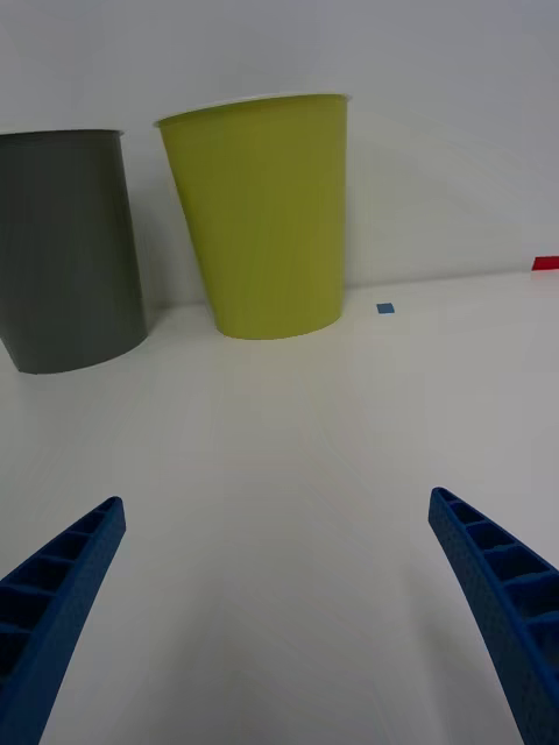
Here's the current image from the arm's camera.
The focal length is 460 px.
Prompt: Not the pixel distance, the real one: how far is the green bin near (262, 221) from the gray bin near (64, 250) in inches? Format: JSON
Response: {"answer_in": 7.7}

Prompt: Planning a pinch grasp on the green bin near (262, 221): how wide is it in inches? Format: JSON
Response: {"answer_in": 6.6}

